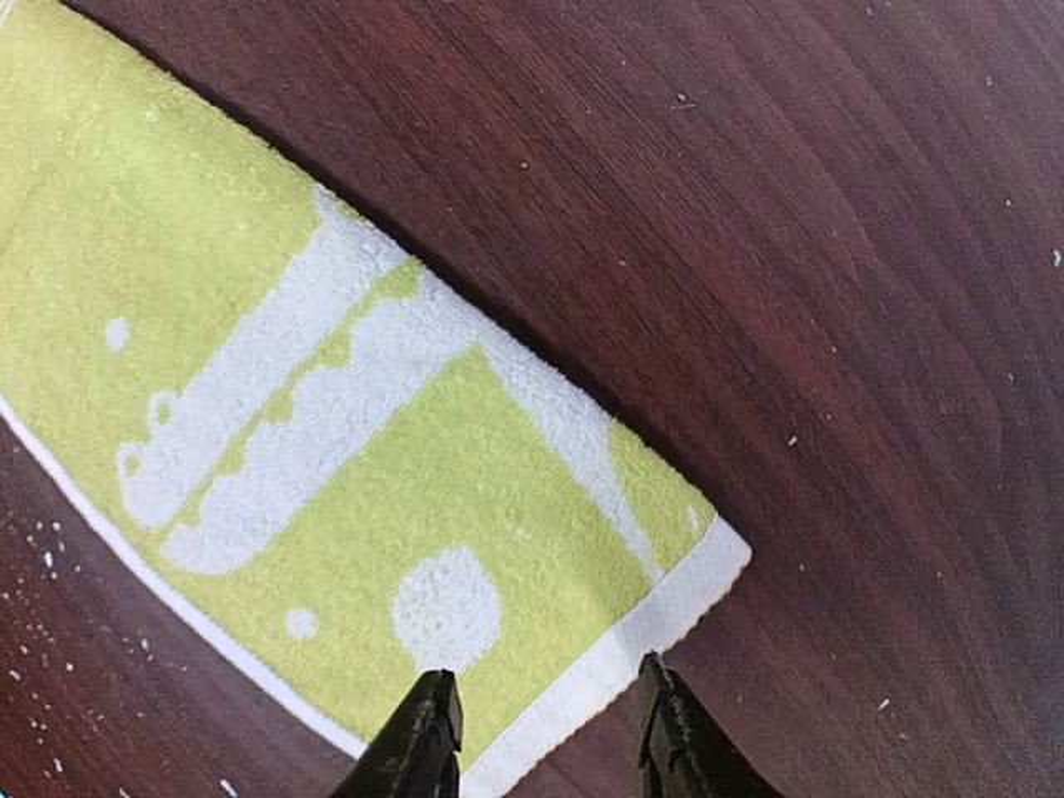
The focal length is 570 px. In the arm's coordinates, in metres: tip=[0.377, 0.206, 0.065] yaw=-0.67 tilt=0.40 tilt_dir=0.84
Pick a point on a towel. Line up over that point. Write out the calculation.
Towel: pixel (359, 489)
Going straight down, the gripper lands at: (543, 603)
Error right in the image ≈ -0.047 m
Error up in the image ≈ 0.030 m
Image right, in the arm's axes = (cos(yaw), sin(yaw)) = (cos(-0.67), sin(-0.67)) = (0.784, -0.621)
Image up, in the arm's axes = (-sin(yaw), cos(yaw)) = (0.621, 0.784)
Move = error right × image right + error up × image up = -0.047 × (0.784, -0.621) + 0.030 × (0.621, 0.784) = (-0.018, 0.053) m
Goal = tip + move = (0.377, 0.206) + (-0.018, 0.053) = (0.359, 0.259) m
Length of the move = √((-0.018)² + 0.053²) = 0.056 m
Already lined up (within 0.02 m)? 0.056 ≥ 0.02, so no
